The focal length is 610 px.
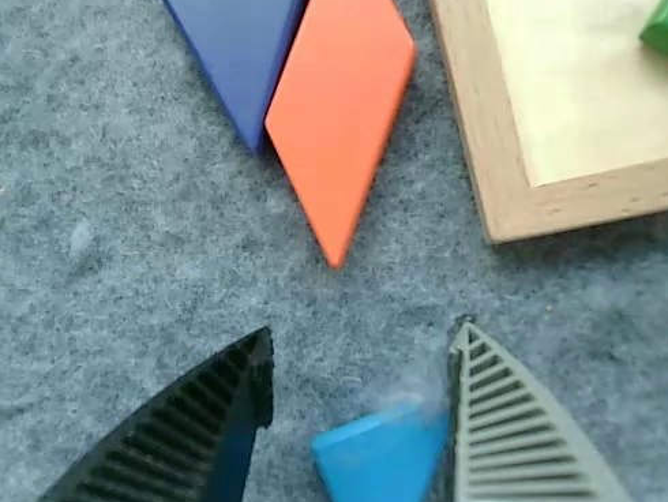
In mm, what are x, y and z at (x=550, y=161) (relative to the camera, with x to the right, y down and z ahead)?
(43, -18, 126)

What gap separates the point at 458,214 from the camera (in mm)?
130

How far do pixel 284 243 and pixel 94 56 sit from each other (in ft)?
0.21

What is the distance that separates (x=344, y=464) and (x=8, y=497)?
0.08 metres

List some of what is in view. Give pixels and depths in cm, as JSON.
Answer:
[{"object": "dark blue triangle", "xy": [241, 11], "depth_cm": 12.8}, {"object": "grey tabletop", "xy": [23, 201], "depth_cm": 14.0}, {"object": "square wooden tray", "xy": [475, 72], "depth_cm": 12.4}, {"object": "orange parallelogram", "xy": [338, 87], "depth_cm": 12.4}, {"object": "light blue triangle", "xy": [385, 468], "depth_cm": 12.1}]

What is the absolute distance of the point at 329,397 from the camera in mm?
130

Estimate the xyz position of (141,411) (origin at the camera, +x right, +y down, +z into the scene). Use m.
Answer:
(-0.031, 0.026, 0.099)

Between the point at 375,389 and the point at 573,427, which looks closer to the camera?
the point at 573,427

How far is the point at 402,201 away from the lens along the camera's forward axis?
0.13 metres

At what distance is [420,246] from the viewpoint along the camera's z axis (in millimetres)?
130

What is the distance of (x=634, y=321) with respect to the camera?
0.12 metres

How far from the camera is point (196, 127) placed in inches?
5.41

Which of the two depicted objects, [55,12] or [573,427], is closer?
[573,427]

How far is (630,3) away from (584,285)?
2.24 inches

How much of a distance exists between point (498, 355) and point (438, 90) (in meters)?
0.06

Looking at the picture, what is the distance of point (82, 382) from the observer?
13.5cm

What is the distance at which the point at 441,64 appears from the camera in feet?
0.44
